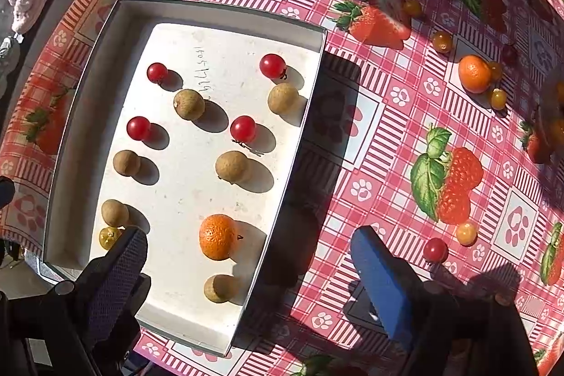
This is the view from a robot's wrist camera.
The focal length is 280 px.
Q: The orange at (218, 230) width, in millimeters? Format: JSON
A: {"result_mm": 29}
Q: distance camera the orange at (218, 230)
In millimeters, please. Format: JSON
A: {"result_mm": 203}
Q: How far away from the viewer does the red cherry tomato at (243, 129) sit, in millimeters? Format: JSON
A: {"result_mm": 224}
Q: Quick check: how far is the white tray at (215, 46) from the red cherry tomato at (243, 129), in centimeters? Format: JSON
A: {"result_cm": 8.9}
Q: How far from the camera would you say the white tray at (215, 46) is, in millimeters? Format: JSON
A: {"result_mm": 250}
